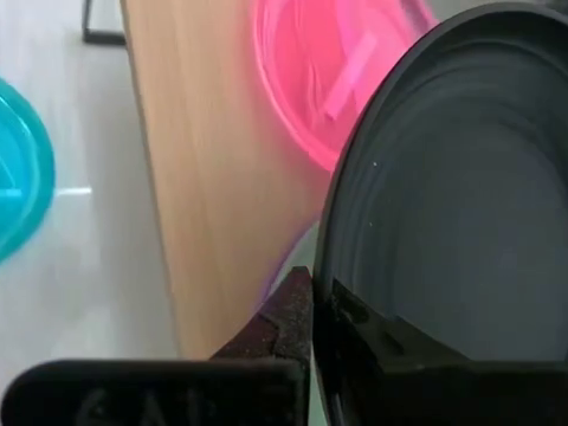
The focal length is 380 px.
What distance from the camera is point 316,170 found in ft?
0.732

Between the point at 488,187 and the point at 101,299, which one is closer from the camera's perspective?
the point at 488,187

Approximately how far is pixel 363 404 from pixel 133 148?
30.0 cm

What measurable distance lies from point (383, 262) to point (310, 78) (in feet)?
0.454

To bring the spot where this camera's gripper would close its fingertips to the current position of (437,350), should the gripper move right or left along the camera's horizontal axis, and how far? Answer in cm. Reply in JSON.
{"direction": "right", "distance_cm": 1.7}

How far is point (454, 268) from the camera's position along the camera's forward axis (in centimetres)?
14.2

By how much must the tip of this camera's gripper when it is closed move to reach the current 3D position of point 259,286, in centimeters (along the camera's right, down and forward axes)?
(-2.0, 1.9, 8.7)

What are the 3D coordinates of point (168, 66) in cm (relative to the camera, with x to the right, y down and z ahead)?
(-5.7, -7.2, 18.6)

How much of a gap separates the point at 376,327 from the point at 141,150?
294 millimetres

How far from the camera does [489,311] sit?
149 mm

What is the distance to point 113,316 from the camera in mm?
293

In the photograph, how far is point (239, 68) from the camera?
0.206m

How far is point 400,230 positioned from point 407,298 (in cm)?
2.4

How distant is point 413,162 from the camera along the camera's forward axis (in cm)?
13.4

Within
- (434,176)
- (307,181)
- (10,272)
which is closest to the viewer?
(434,176)

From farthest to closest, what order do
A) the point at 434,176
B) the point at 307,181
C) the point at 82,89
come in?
1. the point at 82,89
2. the point at 307,181
3. the point at 434,176

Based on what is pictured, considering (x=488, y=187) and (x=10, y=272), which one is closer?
(x=488, y=187)

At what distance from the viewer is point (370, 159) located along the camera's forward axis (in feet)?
0.404

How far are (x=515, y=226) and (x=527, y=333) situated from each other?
44 mm

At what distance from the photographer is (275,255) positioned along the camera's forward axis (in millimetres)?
203

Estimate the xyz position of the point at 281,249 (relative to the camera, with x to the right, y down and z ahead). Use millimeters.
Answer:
(-2, 19, 206)

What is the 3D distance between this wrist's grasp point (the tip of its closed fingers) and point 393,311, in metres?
0.039

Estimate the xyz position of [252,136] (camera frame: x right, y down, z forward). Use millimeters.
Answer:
(-17, -41, 205)

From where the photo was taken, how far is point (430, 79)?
5.21 inches

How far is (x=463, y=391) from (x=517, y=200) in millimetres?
144

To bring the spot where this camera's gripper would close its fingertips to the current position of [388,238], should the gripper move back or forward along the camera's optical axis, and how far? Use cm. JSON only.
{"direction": "forward", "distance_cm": 2.1}

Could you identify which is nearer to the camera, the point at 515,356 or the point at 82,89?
the point at 515,356
